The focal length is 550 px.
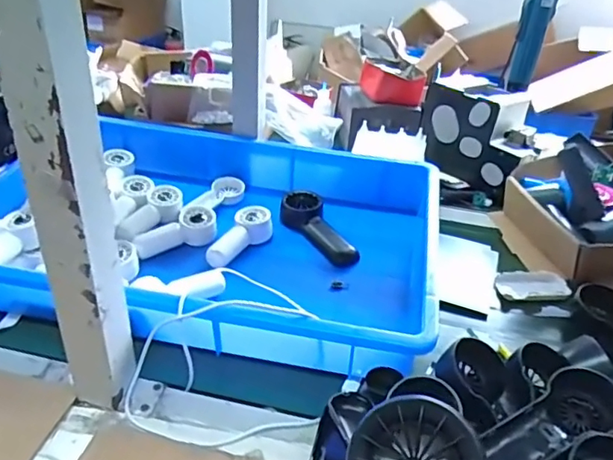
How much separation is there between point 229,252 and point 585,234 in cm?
46.1

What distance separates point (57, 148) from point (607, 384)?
1.515 feet

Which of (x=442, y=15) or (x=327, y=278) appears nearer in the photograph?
(x=327, y=278)

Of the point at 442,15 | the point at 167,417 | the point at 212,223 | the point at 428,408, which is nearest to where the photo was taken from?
the point at 428,408

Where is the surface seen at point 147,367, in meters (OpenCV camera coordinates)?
(-0.154, 0.133, 0.533)

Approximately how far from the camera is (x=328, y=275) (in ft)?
2.278

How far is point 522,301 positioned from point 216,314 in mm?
390

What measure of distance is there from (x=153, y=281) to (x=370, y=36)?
8.158ft

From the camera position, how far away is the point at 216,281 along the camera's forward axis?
637 mm

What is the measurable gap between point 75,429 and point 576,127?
2.656m

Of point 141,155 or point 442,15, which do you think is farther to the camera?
point 442,15

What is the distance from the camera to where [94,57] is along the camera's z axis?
3.785 feet

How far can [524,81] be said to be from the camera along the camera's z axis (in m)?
0.964

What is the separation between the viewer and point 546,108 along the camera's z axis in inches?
99.56

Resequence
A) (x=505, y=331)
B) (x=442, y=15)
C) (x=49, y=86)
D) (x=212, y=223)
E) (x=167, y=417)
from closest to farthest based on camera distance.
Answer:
(x=49, y=86), (x=167, y=417), (x=505, y=331), (x=212, y=223), (x=442, y=15)

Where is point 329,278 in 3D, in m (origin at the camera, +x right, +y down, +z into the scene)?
(0.029, 0.061, 0.686)

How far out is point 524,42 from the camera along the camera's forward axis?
94.2cm

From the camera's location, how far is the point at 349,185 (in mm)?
822

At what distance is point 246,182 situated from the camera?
853mm

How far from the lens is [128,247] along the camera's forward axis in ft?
2.201

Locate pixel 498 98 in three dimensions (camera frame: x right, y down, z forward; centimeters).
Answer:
(30.4, -20.8, 85.9)

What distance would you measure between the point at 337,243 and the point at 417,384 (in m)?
0.278
